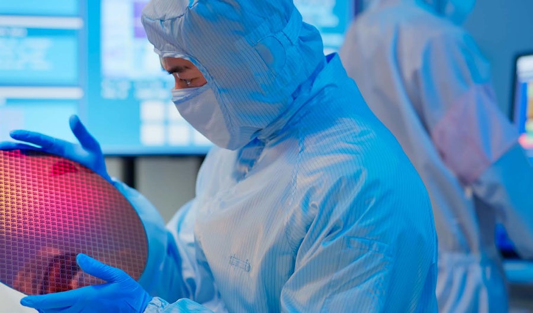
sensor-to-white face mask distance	1.38 m
